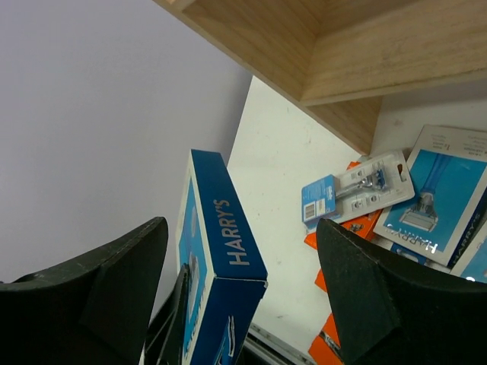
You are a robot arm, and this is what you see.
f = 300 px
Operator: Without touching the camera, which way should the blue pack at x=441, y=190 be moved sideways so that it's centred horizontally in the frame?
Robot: left
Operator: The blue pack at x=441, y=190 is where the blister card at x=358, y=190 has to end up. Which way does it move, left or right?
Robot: right
